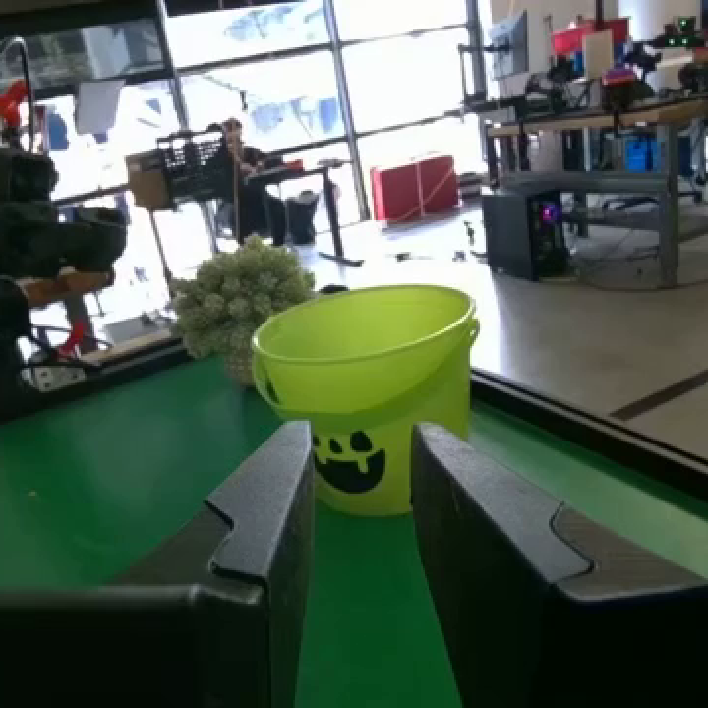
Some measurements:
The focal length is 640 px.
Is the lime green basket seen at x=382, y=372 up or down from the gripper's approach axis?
The gripper should go down.

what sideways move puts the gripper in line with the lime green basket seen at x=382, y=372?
24 mm to the right or so.

